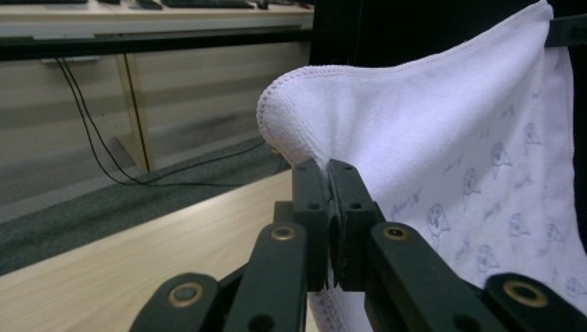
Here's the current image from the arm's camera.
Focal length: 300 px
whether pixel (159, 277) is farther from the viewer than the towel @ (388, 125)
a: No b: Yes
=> b
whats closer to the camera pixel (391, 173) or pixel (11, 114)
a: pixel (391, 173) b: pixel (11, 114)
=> a
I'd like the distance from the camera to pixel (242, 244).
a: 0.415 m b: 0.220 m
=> a
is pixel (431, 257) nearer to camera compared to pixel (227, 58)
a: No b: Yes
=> b
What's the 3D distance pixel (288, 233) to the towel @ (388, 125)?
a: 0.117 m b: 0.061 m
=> a
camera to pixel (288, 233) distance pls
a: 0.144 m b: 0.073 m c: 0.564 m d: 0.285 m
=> b
